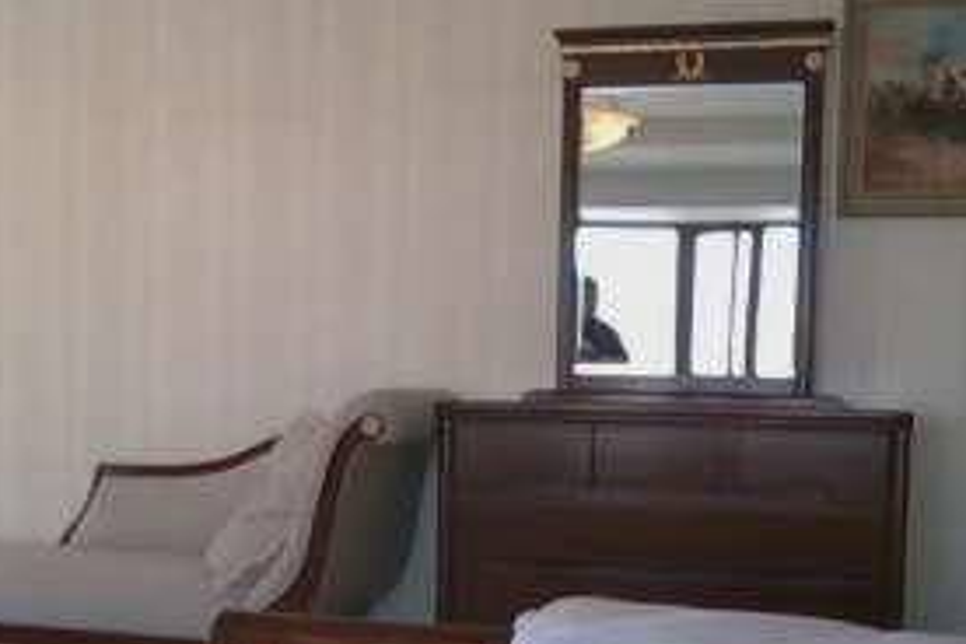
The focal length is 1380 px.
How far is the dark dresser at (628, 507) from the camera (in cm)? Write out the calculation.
Real size ≈ 112.6 cm
Endpoints: (438, 506), (903, 510)
Size in pixels = √((903 - 438)² + (510 - 506)²) = 465 px
Distance from the camera = focal length · real size / size in pixels = 1380 · 112.6 / 465 = 334.2 cm
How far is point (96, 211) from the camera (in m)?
4.126
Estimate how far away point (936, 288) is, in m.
3.615
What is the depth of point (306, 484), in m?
3.352
